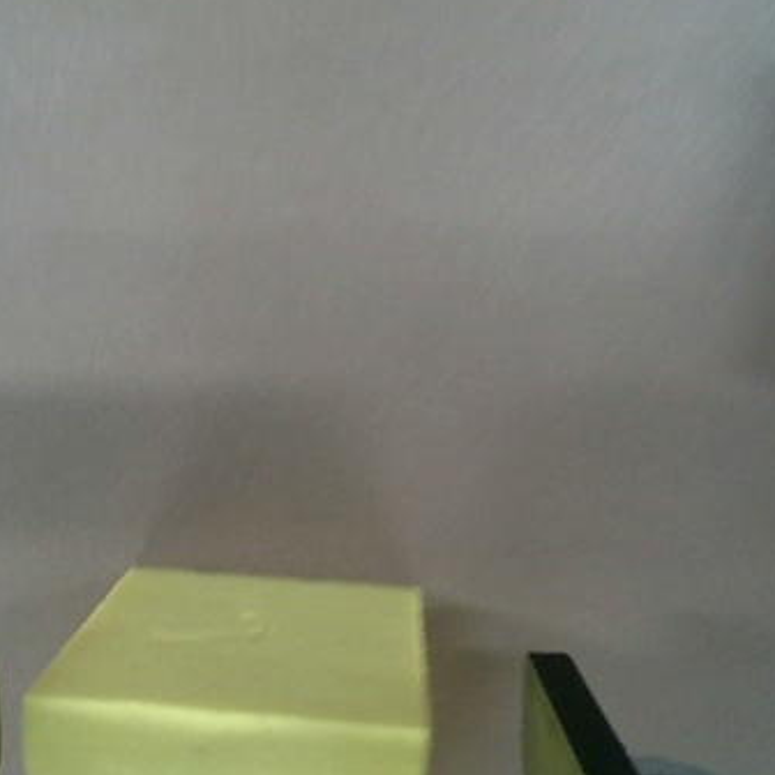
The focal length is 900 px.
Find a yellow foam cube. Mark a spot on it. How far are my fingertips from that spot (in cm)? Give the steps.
Where the fingertips would meet: at (260, 702), depth ~ 16.4 cm
Yellow foam cube: at (229, 730), depth ~ 12.4 cm
Forward = object depth - fingertip depth = 12.4 - 16.4 = -4.0 cm
Right of the fingertips ~ -0.2 cm
Down from the fingertips ~ -1.1 cm
Total distance = sqrt(forward**2 + right**2 + down**2) = sqrt((-4.0)**2 + (-0.2)**2 + (-1.1)**2) = 4.2 cm
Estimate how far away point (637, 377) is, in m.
0.177
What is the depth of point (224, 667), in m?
0.140
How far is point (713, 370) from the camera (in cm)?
17.5
